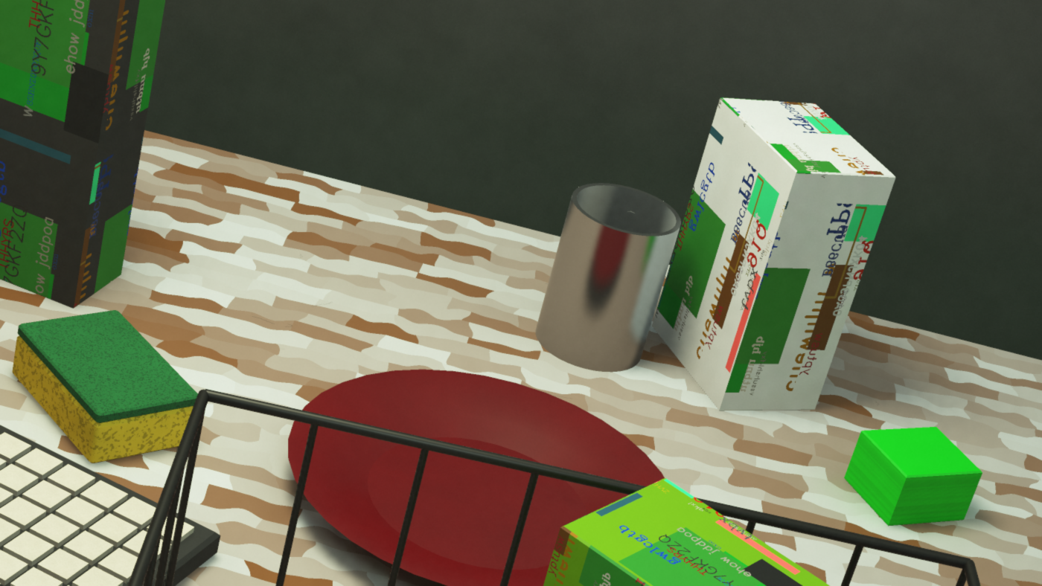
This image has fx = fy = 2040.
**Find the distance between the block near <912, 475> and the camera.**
112.8cm

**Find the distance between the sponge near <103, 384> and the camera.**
102.5cm

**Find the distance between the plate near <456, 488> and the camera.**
106.6cm

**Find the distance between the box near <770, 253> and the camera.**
116.4cm

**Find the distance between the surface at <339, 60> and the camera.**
152.0cm

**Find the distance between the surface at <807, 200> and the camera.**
115.4cm

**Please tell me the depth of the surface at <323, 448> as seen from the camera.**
105.1cm

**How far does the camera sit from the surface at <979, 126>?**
149.3cm

